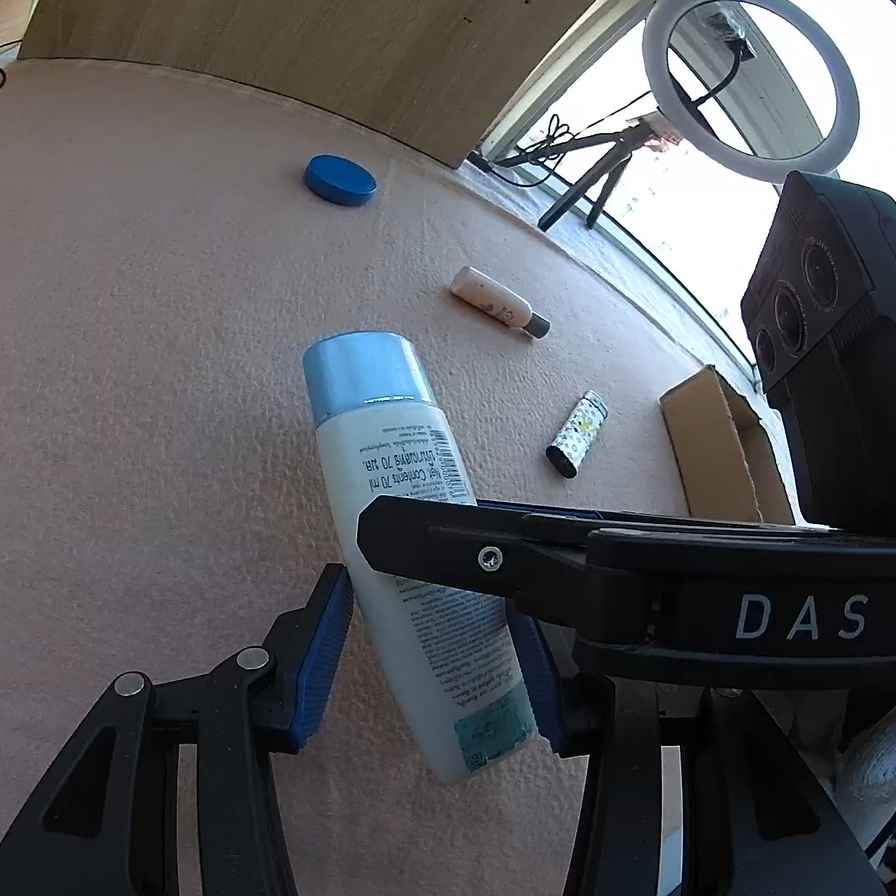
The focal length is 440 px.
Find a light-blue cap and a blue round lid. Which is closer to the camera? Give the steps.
Light-blue cap: pixel (348, 369), depth ~ 13.0 cm
Blue round lid: pixel (336, 179), depth ~ 23.2 cm
Depths: 13.0 < 23.2
Answer: light-blue cap
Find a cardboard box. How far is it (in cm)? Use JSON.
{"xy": [723, 452], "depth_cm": 29.9}
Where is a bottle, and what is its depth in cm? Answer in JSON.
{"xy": [473, 287], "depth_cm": 24.7}
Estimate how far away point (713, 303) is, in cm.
72.9
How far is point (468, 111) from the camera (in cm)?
32.4
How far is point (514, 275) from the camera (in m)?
0.318
